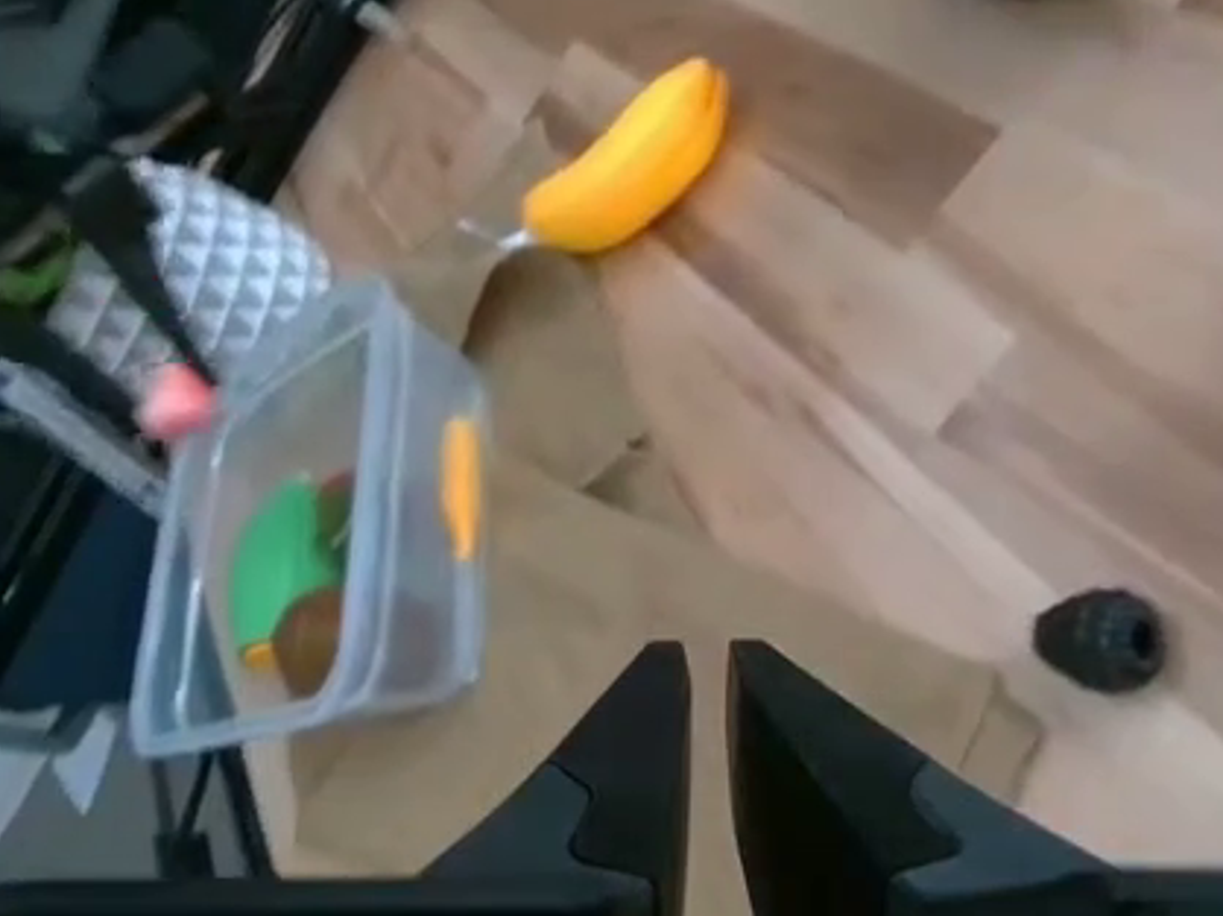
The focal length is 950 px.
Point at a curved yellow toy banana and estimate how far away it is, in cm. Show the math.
Location: (592, 206)
Edges: (549, 243), (728, 83)
Size in pixels = √((728 − 549)² + (243 − 83)²) = 240 px
Real size ≈ 8.7 cm
Distance = focal length × real size ÷ size in pixels = 950 × 8.7 ÷ 240 = 34.4 cm
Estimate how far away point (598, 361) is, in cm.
35.6
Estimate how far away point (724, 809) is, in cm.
26.8
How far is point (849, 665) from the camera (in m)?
0.254
